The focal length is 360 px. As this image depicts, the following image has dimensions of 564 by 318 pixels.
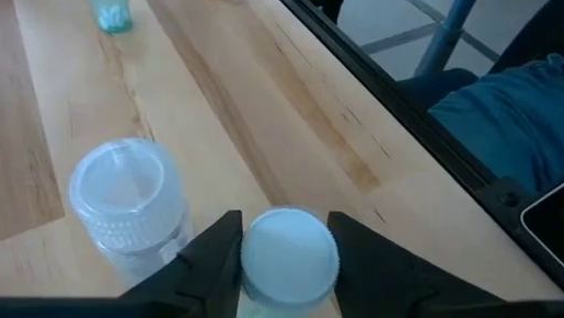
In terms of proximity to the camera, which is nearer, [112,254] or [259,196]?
[112,254]

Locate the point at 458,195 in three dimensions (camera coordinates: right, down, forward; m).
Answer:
(0.088, 0.019, 0.184)

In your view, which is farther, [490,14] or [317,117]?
[490,14]

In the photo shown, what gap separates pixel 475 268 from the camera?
162mm

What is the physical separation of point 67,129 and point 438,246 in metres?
0.195

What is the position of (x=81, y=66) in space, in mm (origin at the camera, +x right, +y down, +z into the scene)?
(-124, -57, 211)

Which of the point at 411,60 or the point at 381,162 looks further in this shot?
the point at 411,60

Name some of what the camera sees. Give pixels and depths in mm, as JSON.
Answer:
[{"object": "teal bottle", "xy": [288, 262], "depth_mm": 91}]

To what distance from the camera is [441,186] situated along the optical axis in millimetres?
186

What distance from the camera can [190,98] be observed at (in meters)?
0.205

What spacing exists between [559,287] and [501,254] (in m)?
0.025

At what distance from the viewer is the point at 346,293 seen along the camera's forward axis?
9.0 centimetres

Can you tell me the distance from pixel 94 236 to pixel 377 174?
0.136m

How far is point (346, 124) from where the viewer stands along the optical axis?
0.205 m

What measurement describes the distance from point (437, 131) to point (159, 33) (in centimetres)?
18.7

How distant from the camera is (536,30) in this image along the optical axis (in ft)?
2.062

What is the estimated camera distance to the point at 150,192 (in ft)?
0.327

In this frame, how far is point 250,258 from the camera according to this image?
0.091 metres
